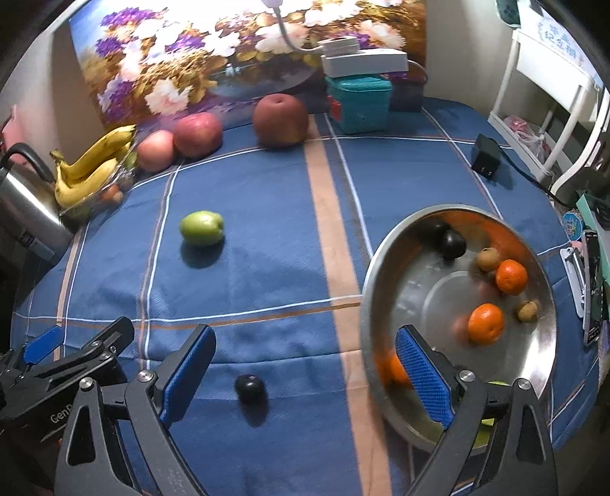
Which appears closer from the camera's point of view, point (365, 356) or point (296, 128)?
point (365, 356)

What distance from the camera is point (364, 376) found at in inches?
6.55

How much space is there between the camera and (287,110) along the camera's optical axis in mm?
244

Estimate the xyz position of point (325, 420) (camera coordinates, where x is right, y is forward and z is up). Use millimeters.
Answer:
(17, 153, -124)

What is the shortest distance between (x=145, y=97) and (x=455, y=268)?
498 millimetres

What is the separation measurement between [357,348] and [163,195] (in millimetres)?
304

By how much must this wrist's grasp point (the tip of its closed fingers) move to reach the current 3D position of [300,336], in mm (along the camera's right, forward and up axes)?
(-4, 56, -24)

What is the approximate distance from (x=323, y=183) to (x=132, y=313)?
0.261 meters

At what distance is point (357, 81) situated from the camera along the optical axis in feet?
0.747

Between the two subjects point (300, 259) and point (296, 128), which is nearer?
point (300, 259)

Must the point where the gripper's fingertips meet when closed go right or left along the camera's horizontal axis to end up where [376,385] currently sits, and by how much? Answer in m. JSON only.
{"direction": "right", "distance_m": 0.047}

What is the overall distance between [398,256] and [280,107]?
0.729ft

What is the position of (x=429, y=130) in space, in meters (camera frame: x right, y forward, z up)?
(0.203, 0.296, 0.214)

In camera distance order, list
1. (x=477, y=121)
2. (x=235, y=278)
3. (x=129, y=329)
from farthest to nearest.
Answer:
(x=477, y=121)
(x=235, y=278)
(x=129, y=329)

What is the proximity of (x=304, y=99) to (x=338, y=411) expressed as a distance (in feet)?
1.333

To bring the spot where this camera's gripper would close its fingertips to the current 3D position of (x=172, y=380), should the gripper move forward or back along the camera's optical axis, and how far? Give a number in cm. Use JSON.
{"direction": "back", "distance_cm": 6.3}

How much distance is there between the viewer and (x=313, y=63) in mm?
257

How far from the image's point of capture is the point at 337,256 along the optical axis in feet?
0.693

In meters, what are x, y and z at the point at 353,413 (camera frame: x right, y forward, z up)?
(0.039, 0.154, -0.118)

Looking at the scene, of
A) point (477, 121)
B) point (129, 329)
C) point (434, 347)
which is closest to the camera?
point (129, 329)

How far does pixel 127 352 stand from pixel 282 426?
0.179 meters

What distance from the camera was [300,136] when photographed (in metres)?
0.274

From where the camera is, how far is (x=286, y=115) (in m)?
0.246

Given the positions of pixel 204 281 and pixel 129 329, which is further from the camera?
pixel 204 281

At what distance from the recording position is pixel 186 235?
21.3 cm

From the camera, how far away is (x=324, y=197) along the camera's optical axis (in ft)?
0.795

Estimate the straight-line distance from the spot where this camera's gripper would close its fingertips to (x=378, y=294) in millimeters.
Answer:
71
